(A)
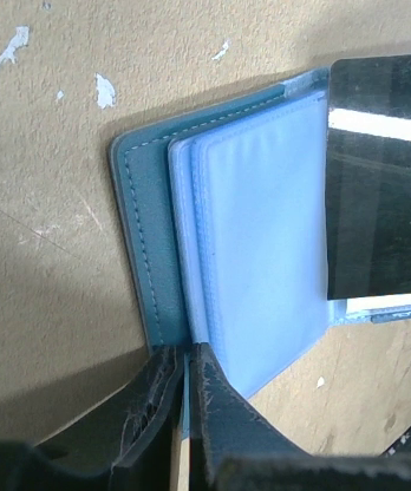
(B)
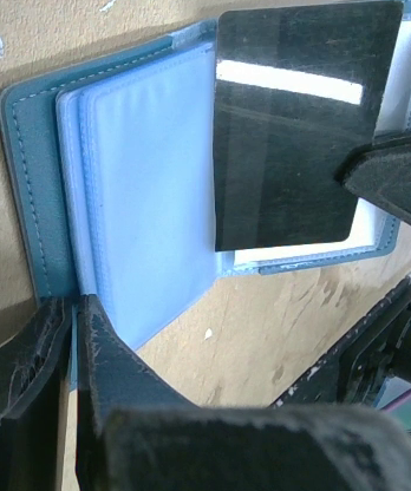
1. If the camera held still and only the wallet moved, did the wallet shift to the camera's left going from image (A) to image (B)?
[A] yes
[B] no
A
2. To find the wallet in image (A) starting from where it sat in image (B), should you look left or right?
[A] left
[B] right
B
